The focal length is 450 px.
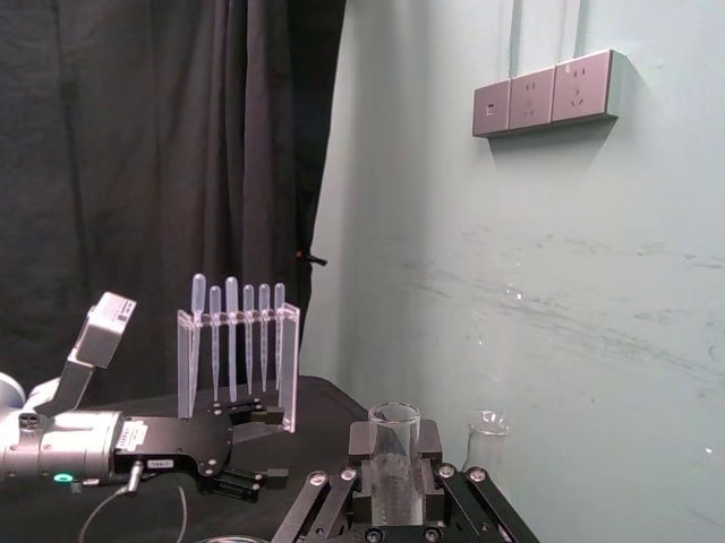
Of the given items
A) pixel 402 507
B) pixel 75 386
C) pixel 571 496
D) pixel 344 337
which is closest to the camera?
pixel 402 507

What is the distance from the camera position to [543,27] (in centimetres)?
75.6

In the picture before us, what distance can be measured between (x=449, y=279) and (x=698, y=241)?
0.485 metres

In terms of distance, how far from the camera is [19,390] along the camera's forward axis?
0.407m

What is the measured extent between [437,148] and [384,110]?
25.9 centimetres

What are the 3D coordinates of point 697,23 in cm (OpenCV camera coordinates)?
(42.2, -32.7, 56.6)

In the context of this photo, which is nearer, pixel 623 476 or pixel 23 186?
pixel 623 476

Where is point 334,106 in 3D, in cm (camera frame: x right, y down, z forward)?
(-10.3, -54.9, 142.0)

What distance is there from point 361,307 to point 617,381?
2.503ft

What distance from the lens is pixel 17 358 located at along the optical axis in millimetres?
1093

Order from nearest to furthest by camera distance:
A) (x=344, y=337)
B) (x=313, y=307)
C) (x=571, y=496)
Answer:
(x=571, y=496), (x=344, y=337), (x=313, y=307)

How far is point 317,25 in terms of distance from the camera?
1.173 metres

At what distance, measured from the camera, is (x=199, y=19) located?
1.110 m

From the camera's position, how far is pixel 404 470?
0.148m

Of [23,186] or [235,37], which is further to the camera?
[23,186]

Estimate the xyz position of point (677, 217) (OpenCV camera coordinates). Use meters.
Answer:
(0.416, -0.082, 0.591)

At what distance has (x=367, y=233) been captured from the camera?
1276 millimetres

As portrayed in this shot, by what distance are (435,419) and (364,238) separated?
1.774ft

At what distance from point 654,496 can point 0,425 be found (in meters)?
0.777

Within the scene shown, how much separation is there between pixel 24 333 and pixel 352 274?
85.9 cm

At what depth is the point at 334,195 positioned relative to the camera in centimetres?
144.1

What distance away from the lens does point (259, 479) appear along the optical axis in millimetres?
394

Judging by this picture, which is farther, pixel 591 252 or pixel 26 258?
pixel 26 258
